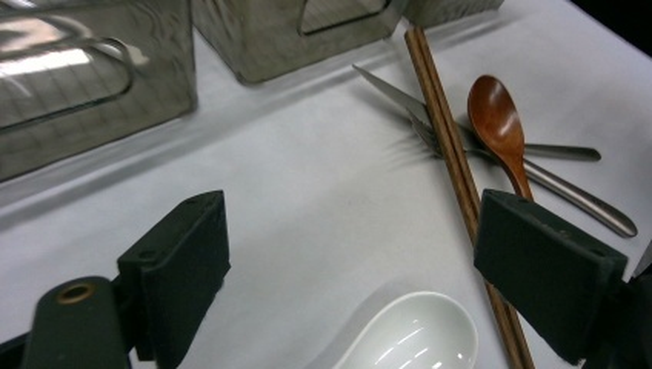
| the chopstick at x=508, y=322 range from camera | 17.3 cm |
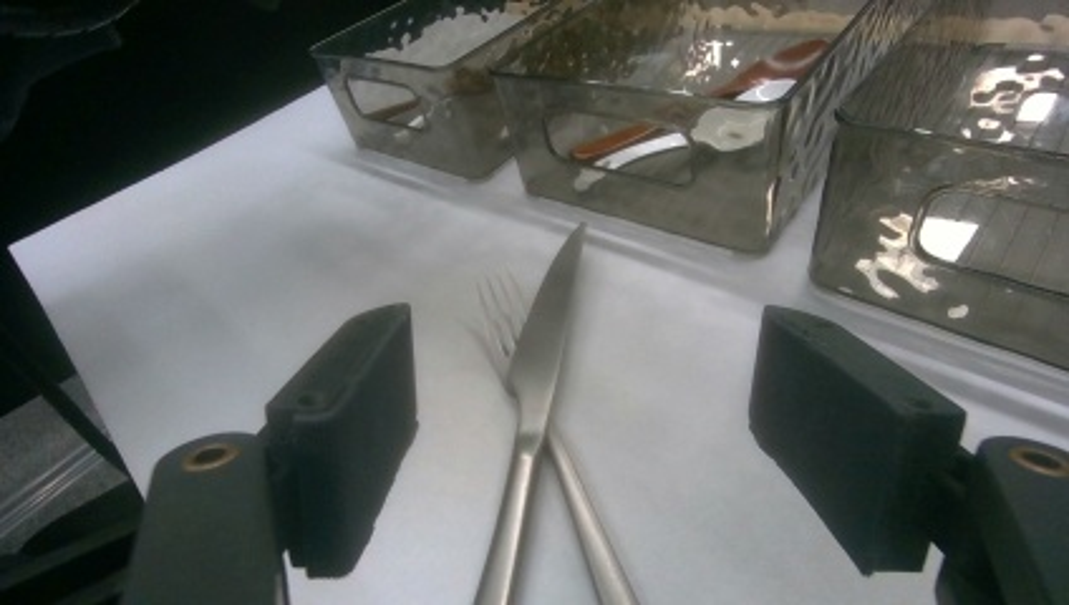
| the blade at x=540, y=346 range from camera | 23.0 cm |
